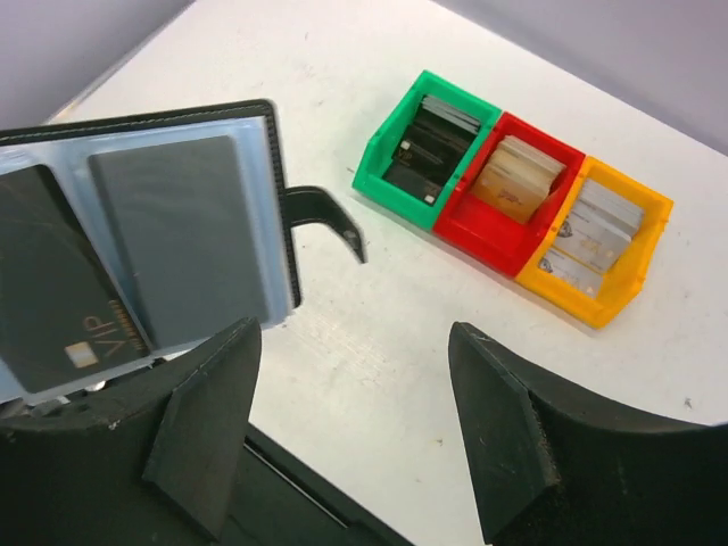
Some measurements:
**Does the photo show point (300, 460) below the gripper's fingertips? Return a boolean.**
True.

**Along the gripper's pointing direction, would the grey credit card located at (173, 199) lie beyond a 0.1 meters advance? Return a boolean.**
False

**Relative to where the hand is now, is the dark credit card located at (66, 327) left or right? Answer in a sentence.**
The dark credit card located at (66, 327) lies to the gripper's left.

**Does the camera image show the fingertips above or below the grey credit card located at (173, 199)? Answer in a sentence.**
In the camera image, the fingertips are below the grey credit card located at (173, 199).

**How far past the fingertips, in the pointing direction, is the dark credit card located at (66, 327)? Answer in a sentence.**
Along the tool axis, the dark credit card located at (66, 327) sits beyond the tool tip by 0.015 meters.

